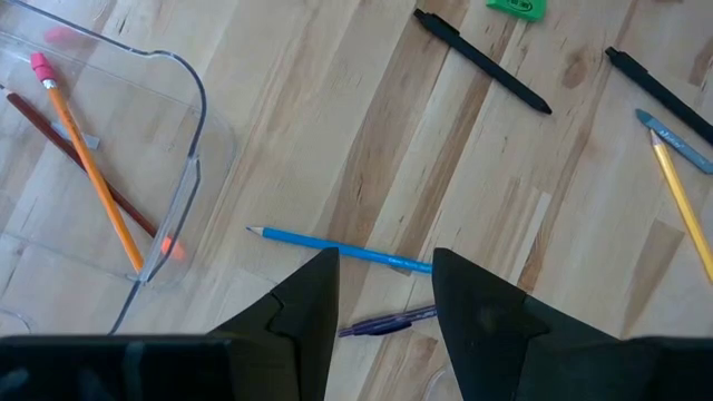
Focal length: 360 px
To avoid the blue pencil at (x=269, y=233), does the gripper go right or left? right
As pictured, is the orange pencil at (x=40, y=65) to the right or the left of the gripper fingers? left
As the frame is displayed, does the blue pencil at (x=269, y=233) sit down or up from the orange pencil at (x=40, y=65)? down
